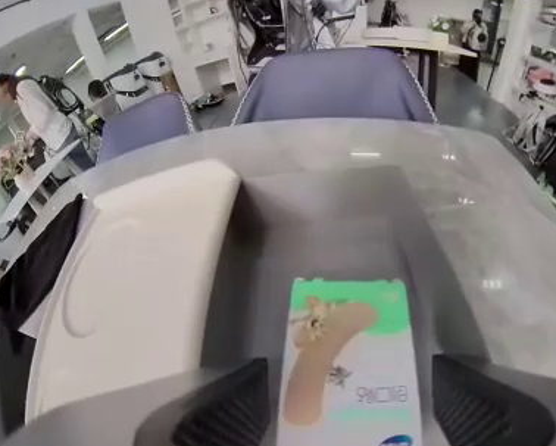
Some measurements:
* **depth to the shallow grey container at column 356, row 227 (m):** 0.170
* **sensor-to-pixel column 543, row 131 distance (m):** 0.880
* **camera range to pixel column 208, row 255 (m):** 0.112
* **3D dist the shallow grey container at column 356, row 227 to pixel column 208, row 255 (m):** 0.113
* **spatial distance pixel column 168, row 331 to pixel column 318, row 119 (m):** 0.343
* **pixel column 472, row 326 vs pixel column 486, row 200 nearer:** pixel column 472, row 326
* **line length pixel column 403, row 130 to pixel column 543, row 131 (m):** 1.980
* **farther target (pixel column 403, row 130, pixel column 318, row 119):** pixel column 318, row 119
